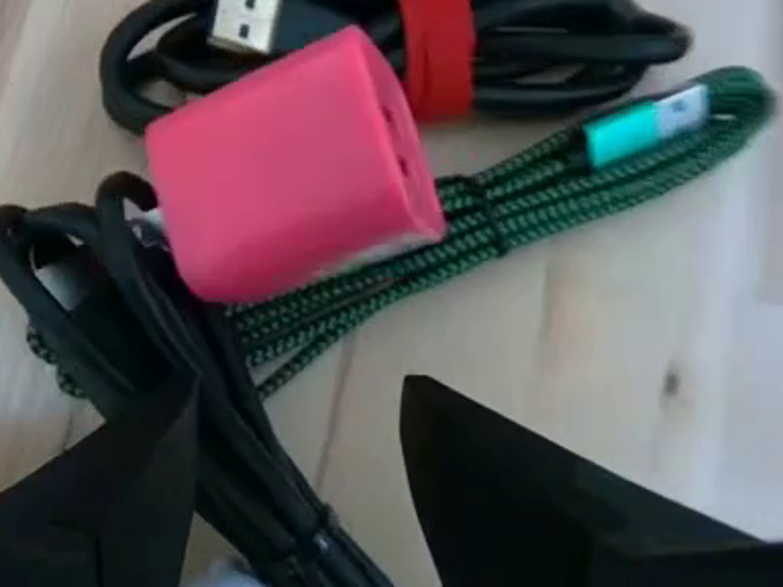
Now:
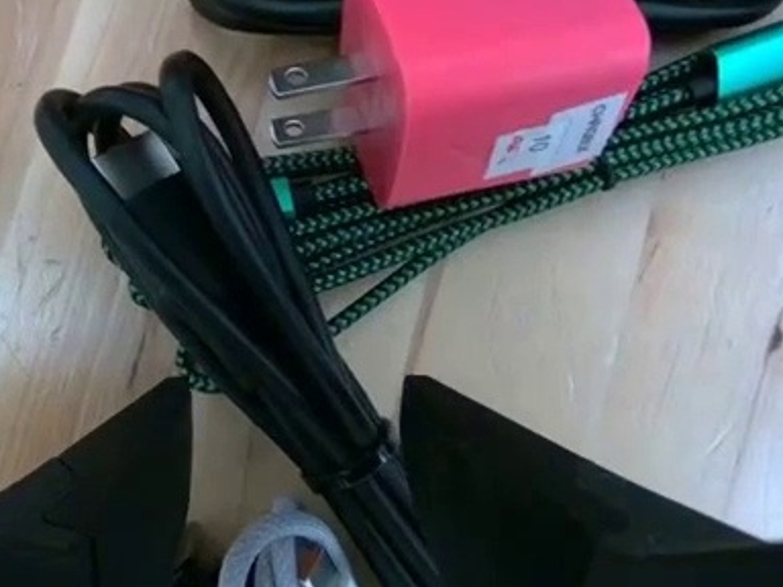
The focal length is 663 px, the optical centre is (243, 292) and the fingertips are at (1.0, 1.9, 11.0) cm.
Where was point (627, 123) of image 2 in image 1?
[511, 195]
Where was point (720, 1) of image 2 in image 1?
[585, 81]
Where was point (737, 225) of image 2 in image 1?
[626, 279]
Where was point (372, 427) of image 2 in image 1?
[313, 513]
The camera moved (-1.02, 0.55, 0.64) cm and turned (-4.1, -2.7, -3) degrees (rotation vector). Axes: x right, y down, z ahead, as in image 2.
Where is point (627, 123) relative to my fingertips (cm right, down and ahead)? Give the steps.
Match in image 1: (511, 195)
Lens distortion: small
Without the rotation = (511, 195) rotated by (4.1, 2.7, 3) degrees = (558, 159)
Disparity in x = 558 - 627 = -69 px
Pixels from centre = 558 - 243 = 315 px
Depth = (focal length · move right - pixels from centre · move ahead) / disparity = (663 · (-1.02) - 315 · 0.64) / (-69) = (-676.26 - 201.6) / (-69) = -877.86 / (-69) = 12.7 cm
Right of the camera = (x - centre x) · depth / focal length = (627 - 243) · 12.7 / 663 = 7.4 cm
Down from the camera = (y - centre y) · depth / focal length = (123 - 292) · 12.7 / 663 = -3.2 cm
From the fingertips = (right, down, depth) - fingertips = (7.4, -3.2, 12.7) - (1.0, 1.9, 11.0) = (6.4, -5.1, 1.7) cm
Between the fingers? no
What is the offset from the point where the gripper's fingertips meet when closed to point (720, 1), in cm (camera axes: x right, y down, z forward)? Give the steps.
Match in image 1: (585, 81)
Lens distortion: small
Without the rotation = (585, 81) rotated by (4.1, 2.7, 3) degrees = (648, 41)
Disparity in x = 648 - 720 = -72 px
Pixels from centre = 648 - 243 = 405 px
Depth = (focal length · move right - pixels from centre · move ahead) / disparity = (663 · (-1.02) - 405 · 0.64) / (-72) = (-676.26 - 259.2) / (-72) = -935.46 / (-72) = 13.0 cm
Right of the camera ≈ 9.5 cm
Down from the camera ≈ -5.8 cm
From the fingertips = (right, down, depth) - fingertips = (9.5, -5.8, 13.0) - (1.0, 1.9, 11.0) = (8.5, -7.7, 2.0) cm
Between the fingers? no
